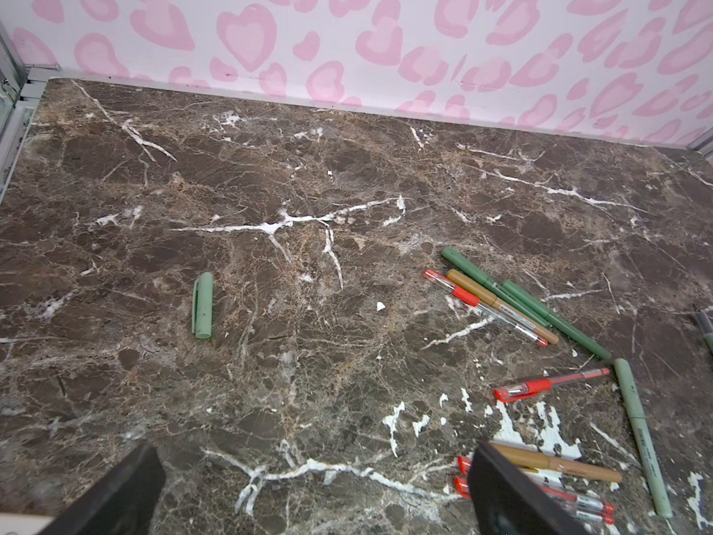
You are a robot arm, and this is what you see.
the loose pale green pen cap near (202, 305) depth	28 cm
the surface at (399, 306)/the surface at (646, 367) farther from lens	the surface at (646, 367)
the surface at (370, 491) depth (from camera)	27 cm
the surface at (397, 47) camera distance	46 cm
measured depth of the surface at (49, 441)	21 cm
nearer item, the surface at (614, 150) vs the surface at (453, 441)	the surface at (453, 441)
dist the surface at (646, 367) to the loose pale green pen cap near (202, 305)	50 cm
